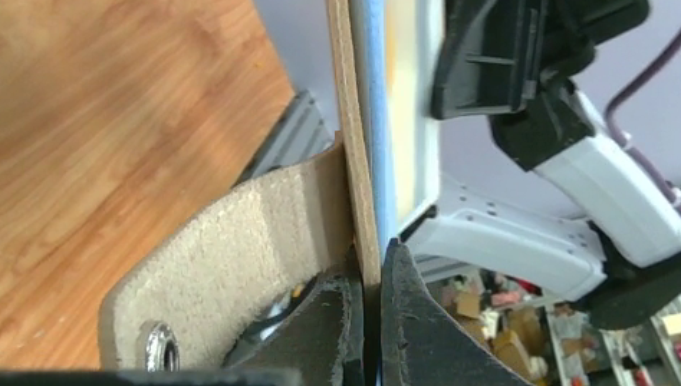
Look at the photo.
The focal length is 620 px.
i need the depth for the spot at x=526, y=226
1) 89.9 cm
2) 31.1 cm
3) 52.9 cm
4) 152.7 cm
3)
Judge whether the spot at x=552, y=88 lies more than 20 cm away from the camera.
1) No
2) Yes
2)
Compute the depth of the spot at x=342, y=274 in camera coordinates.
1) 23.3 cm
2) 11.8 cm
2)
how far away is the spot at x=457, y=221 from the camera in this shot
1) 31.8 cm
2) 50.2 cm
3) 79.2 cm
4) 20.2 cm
2)
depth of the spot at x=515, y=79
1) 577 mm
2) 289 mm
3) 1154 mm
2)
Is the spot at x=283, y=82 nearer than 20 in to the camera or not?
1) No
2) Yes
1)
